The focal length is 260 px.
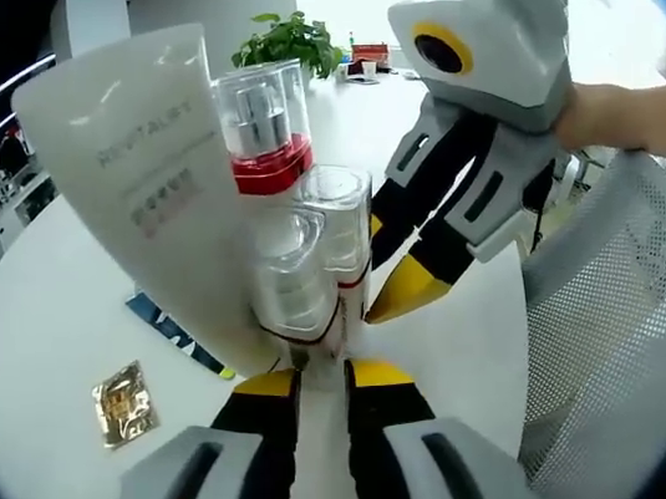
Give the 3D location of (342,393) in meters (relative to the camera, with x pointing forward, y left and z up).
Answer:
(0.149, -0.007, -0.092)

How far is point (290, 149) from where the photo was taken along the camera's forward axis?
0.339ft

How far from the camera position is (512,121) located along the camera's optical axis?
0.280ft

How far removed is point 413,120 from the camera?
51.5 centimetres

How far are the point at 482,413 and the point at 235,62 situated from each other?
1.051 metres

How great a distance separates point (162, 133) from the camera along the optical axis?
0.053m

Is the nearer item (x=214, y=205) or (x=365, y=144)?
(x=214, y=205)

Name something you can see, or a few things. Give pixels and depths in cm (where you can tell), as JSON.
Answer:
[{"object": "white table", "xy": [54, 316]}, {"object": "gold foil packet", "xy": [127, 396], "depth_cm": 13.6}, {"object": "red collar", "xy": [273, 171], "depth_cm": 9.7}, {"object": "dark sachet", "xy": [172, 322]}, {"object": "potted plant", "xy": [290, 42], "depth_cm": 64.2}, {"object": "tall white tube", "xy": [122, 154], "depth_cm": 4.4}]

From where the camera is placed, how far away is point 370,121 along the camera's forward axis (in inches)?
20.19

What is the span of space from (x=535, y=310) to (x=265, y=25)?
8.894 ft

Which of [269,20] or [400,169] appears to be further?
[269,20]

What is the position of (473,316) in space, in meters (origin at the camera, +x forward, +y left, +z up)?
(0.179, -0.110, -0.053)

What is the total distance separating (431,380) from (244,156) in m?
0.168

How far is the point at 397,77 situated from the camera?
1045 mm

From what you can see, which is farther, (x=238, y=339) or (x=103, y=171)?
(x=238, y=339)

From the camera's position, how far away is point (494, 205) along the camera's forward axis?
0.097m

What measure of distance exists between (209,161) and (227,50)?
9.470 ft

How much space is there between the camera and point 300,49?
0.657m
